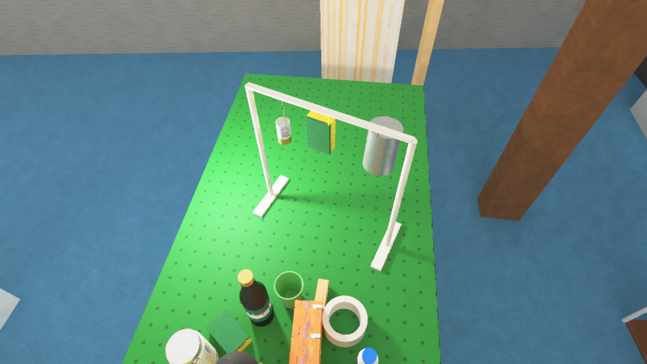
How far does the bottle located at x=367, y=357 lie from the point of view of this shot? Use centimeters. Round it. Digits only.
74
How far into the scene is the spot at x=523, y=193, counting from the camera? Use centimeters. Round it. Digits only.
182
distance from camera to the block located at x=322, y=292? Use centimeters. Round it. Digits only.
90
